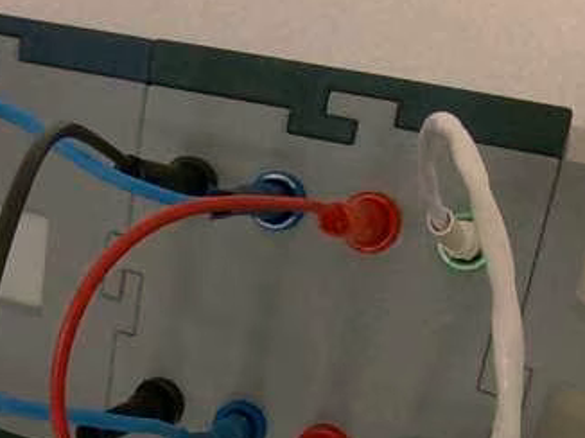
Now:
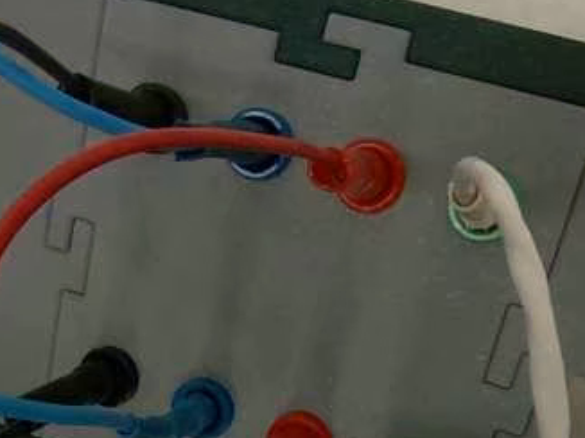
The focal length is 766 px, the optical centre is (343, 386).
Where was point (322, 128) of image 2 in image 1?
[328, 185]
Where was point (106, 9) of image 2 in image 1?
[147, 100]
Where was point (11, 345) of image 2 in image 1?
[74, 382]
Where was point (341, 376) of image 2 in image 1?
[356, 391]
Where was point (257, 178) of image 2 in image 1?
[276, 229]
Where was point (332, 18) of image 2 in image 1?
[333, 96]
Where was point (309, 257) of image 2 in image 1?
[324, 293]
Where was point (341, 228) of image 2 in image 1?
[349, 267]
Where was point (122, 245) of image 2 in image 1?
[166, 291]
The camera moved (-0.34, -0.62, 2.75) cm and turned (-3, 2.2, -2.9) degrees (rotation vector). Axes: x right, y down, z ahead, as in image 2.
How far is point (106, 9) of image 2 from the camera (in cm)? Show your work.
Match in image 1: (147, 100)
Lens distortion: small
Corrected for the turn = (147, 100) rotated by (3, -2.2, 2.9) degrees = (127, 39)
Shift in y = 39 - 9 = 30 px
Pixels from centre = 39 - 386 = -347 px
Depth = (focal length · move down - pixels from centre · move ahead) / shift = (766 · (-0.62) - (-347) · 2.75) / 30 = (-474.92 - (-954.25)) / 30 = 479.33 / 30 = 16.0 cm
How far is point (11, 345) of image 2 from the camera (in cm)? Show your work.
Match in image 1: (74, 382)
Lens distortion: small
Corrected for the turn = (74, 382) rotated by (3, -2.2, 2.9) degrees = (41, 327)
Shift in x = 41 - 11 = 30 px
Pixels from centre = 41 - 343 = -302 px
Depth = (focal length · move right - pixels from centre · move ahead) / shift = (766 · (-0.34) - (-302) · 2.75) / 30 = (-260.44 - (-830.5)) / 30 = 570.06 / 30 = 19.0 cm
